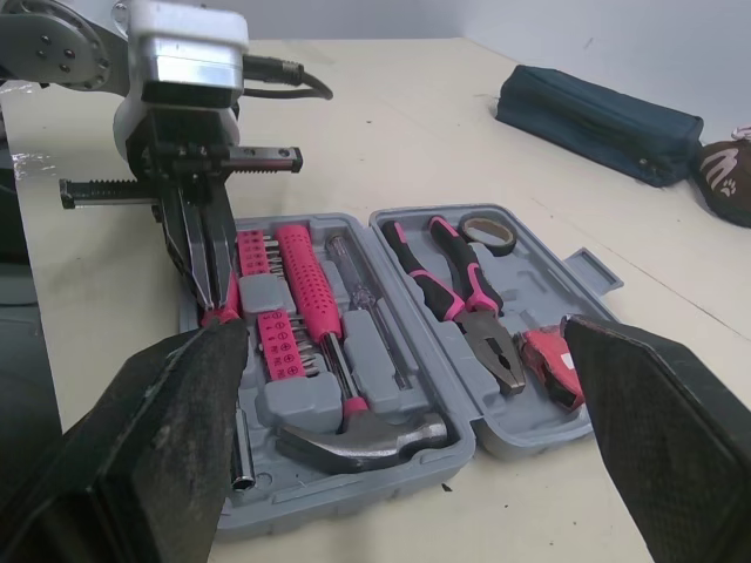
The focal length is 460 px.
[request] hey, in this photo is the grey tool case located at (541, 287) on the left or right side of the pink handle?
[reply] right
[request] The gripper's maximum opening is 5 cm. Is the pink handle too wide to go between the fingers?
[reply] no
